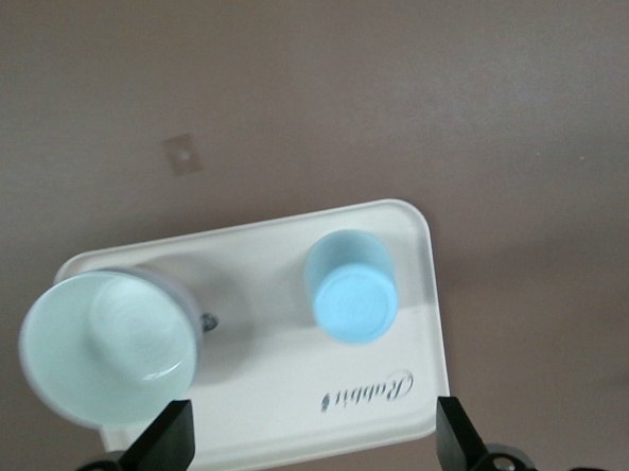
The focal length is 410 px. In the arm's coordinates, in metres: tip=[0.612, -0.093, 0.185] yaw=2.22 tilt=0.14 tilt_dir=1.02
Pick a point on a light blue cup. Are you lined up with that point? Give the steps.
Light blue cup: at (350, 264)
Going straight down, the gripper lands at: (318, 312)
Error right in the image ≈ 0.022 m
Error up in the image ≈ 0.029 m
Image right, in the arm's axes = (cos(yaw), sin(yaw)) = (cos(2.22), sin(2.22)) = (-0.605, 0.797)
Image up, in the arm's axes = (-sin(yaw), cos(yaw)) = (-0.797, -0.605)
Move = error right × image right + error up × image up = 0.022 × (-0.605, 0.797) + 0.029 × (-0.797, -0.605) = (-0.036, 0.000) m
Goal = tip + move = (0.612, -0.093) + (-0.036, 0.000) = (0.576, -0.093) m
Length of the move = √((-0.036)² + 0.000²) = 0.036 m
Lined up (within 0.02 m)? 0.036 ≥ 0.02, so no
